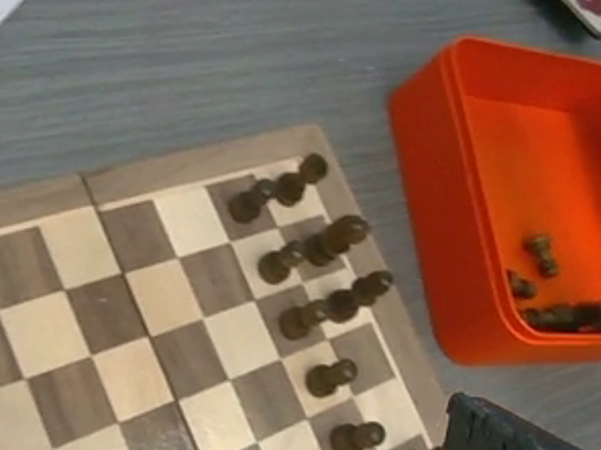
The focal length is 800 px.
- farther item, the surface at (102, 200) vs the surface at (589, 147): surface at (589, 147)
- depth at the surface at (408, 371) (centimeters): 40.9
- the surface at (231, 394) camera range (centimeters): 35.3
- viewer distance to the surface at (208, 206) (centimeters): 38.6
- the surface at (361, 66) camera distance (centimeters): 51.5
